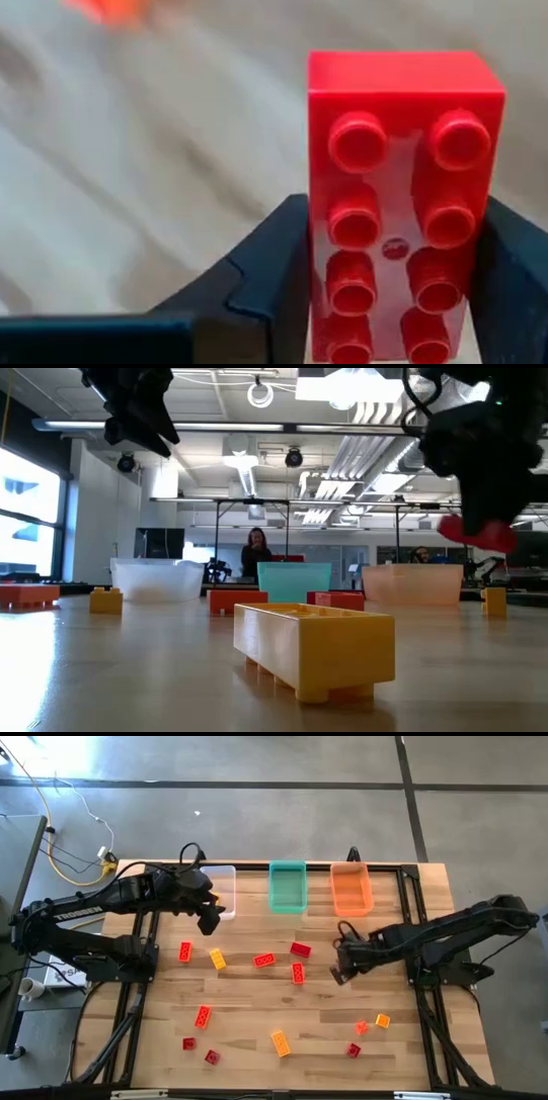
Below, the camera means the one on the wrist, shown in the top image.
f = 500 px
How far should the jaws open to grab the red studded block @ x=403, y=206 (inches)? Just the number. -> 1.2
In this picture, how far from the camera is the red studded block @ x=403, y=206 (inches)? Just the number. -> 3.3
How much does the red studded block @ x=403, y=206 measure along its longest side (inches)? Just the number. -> 2.4
